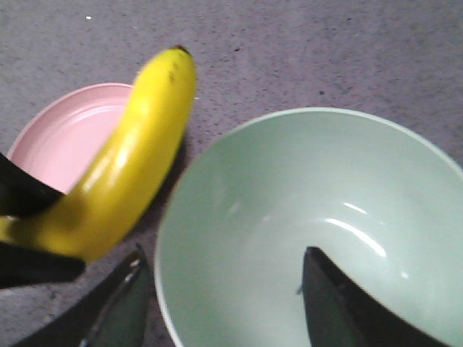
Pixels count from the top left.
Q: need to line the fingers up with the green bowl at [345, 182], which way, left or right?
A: right
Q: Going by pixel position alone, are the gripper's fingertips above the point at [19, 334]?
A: yes
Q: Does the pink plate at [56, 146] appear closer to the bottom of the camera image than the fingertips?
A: no
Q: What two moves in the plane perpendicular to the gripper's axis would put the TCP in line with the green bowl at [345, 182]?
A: right by 10.0 centimetres, down by 4.1 centimetres
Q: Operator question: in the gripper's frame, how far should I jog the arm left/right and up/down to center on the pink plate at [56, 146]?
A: left by 19.5 centimetres, down by 5.8 centimetres
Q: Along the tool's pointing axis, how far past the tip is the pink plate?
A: about 34.0 centimetres
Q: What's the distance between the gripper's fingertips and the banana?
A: about 12.5 centimetres
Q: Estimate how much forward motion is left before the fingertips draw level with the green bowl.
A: about 17.6 centimetres
